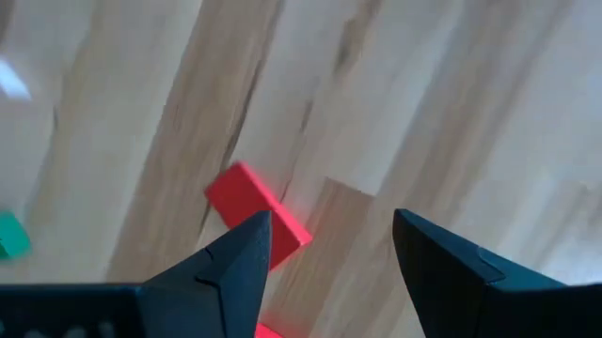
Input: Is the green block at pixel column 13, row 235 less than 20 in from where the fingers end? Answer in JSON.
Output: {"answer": true}
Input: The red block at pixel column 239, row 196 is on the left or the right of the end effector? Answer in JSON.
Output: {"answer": "left"}
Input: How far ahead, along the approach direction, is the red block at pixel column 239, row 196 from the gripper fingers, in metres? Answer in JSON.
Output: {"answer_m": 0.059}
